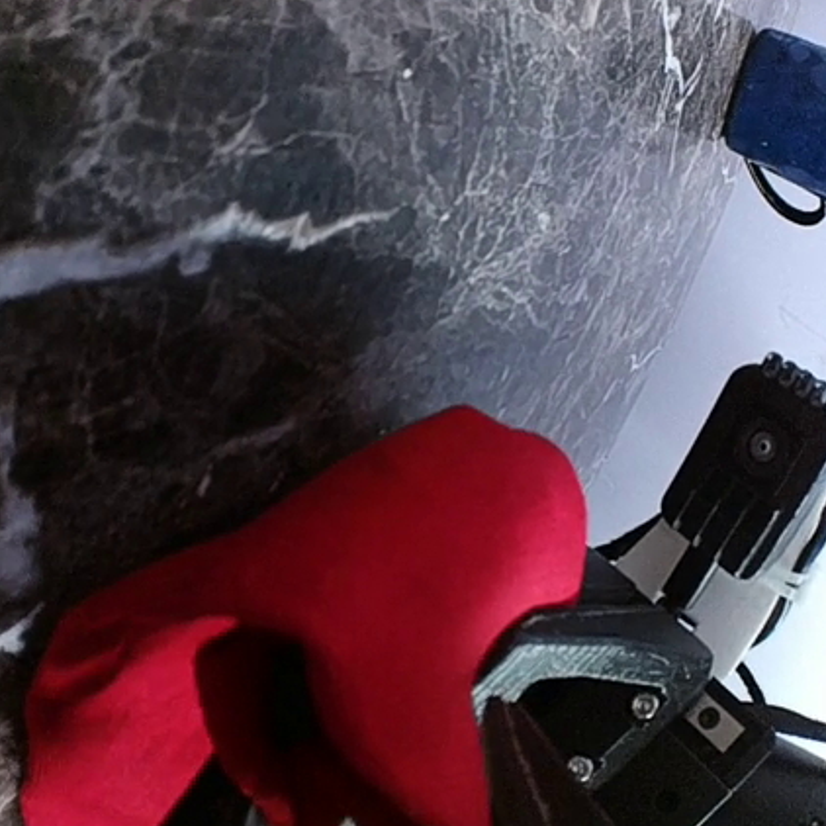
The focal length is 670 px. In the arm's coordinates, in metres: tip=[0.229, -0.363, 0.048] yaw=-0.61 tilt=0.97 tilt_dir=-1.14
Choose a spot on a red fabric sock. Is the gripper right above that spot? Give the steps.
Red fabric sock: pixel (386, 578)
Spot straight below the gripper: (200, 589)
Gap right in the image ~ 0.014 m
Gap up in the image ~ 0.021 m
Image right, in the arm's axes = (cos(yaw), sin(yaw)) = (cos(-0.61), sin(-0.61)) = (0.820, -0.573)
Image up, in the arm's axes = (-sin(yaw), cos(yaw)) = (0.573, 0.820)
Move = gap right * image right + gap up * image up = 0.014 * (0.820, -0.573) + 0.021 * (0.573, 0.820) = (0.024, 0.009) m
New position = tip + move = (0.229, -0.363) + (0.024, 0.009) = (0.253, -0.354) m
Distance to move = sqrt(0.024**2 + 0.009**2) = 0.026 m
Lined up (within 0.02 m)? 0.026 >= 0.02, so no
